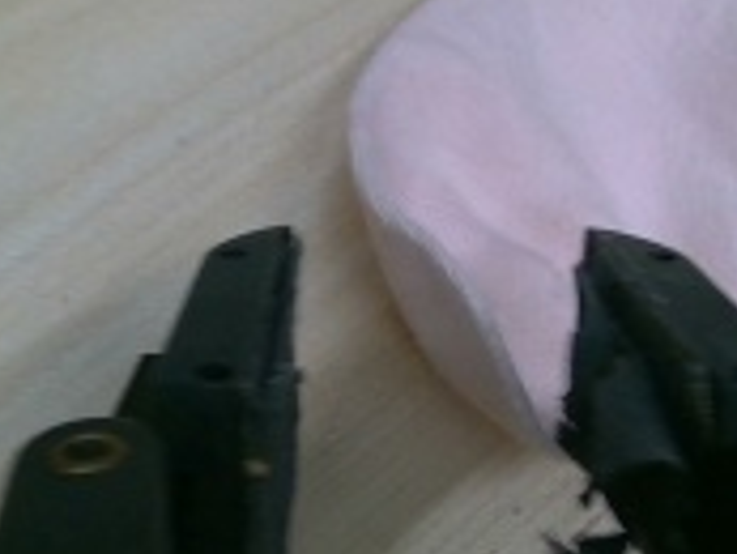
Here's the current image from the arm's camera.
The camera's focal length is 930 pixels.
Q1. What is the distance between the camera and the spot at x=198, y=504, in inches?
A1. 3 in

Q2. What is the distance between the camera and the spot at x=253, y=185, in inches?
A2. 5 in

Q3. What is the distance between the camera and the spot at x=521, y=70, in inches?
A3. 5 in

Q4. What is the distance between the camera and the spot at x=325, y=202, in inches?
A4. 5 in

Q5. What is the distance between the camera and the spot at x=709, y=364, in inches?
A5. 3 in

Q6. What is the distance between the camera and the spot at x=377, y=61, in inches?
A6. 5 in

